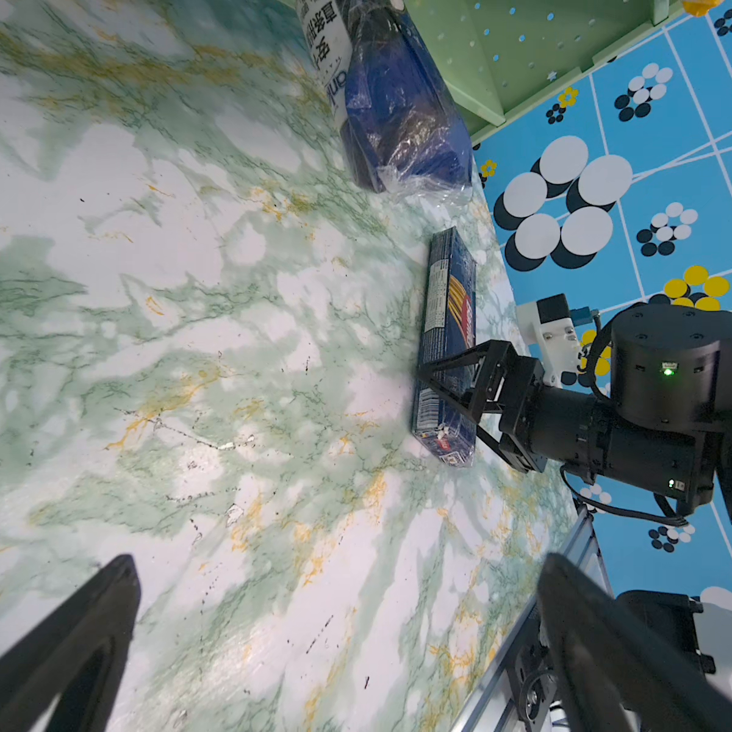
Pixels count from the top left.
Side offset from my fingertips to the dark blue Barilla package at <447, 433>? About 10.6 cm to the right, I think.
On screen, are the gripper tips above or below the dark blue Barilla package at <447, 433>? In the camera image, the gripper tips are below the dark blue Barilla package at <447, 433>.
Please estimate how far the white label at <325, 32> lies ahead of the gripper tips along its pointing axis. Still 15.0 cm.
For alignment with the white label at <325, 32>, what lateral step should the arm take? 0.2 cm to the left, more or less.
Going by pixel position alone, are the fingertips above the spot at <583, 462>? No.
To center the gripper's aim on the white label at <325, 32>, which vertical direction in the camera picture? It's up.
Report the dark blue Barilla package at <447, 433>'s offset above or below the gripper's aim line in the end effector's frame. Go 14.5 cm down.
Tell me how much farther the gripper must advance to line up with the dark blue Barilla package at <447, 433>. Close to 23.3 cm.
